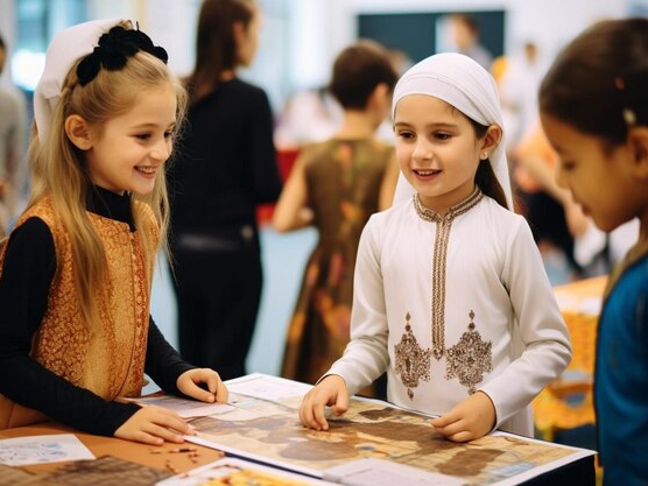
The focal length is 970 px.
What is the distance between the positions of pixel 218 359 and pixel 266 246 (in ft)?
22.6

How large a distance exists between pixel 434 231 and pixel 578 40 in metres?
0.79

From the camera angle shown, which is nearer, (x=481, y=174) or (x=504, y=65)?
(x=481, y=174)

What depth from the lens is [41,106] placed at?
79.6 inches

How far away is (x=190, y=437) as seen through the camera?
175cm

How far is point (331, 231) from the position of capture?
3.89 meters

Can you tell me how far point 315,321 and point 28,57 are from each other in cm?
595

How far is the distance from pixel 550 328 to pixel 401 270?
34 cm

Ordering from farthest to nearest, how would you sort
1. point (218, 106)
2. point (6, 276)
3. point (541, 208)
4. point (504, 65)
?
point (504, 65) → point (541, 208) → point (218, 106) → point (6, 276)

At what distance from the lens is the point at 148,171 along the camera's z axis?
198 centimetres

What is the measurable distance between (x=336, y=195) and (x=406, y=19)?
12330mm

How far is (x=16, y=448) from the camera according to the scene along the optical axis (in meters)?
1.71

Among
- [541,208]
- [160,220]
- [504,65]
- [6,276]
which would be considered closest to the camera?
[6,276]

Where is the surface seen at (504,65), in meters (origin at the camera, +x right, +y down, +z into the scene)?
(1.88, -1.85, 10.18)

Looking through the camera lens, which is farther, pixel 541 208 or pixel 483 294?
pixel 541 208

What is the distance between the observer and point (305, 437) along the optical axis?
176 cm

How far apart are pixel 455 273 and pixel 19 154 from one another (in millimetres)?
2625

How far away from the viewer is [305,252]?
34.3 feet

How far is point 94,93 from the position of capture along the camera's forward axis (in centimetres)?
195

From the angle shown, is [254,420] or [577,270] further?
[577,270]

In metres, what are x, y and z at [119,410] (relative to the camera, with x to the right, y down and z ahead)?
(-0.38, 0.31, 1.79)

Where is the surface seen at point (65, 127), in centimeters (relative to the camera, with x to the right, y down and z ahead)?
(-53, -24, 198)

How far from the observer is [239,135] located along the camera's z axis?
3823 millimetres
